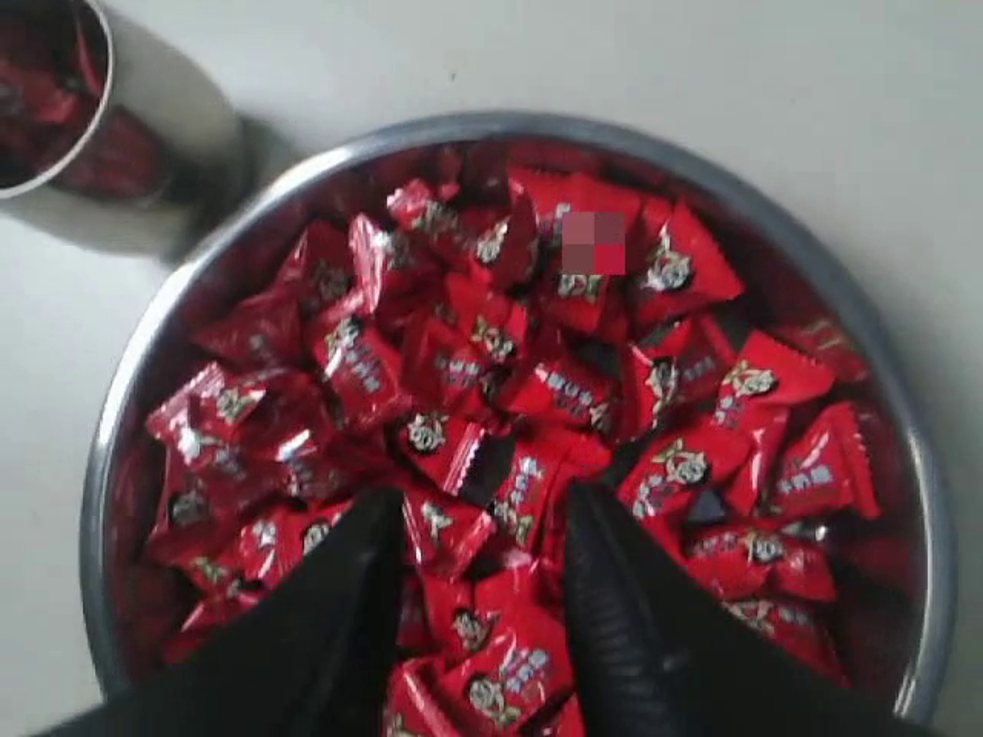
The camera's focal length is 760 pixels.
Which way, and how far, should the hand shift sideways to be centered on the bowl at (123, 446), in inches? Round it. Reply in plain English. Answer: To line the gripper up with the bowl at (123, 446), it needs to move 4 in to the left.
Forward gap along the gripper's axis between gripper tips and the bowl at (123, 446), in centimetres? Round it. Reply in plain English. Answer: Ignoring sideways offset, the bowl at (123, 446) is ahead of the fingertips along the approach axis by 10 cm.
